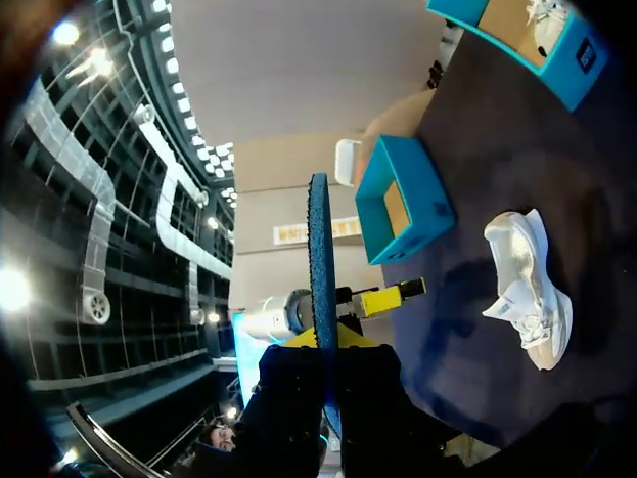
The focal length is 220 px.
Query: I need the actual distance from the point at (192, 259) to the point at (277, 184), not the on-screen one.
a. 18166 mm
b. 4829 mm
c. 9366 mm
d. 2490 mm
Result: b. 4829 mm
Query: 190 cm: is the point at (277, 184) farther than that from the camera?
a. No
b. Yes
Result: b. Yes
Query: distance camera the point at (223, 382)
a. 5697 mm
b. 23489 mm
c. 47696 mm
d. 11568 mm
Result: a. 5697 mm
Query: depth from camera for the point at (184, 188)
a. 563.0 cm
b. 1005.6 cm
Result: a. 563.0 cm
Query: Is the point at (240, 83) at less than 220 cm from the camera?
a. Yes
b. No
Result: a. Yes
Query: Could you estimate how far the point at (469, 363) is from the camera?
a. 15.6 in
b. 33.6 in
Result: a. 15.6 in
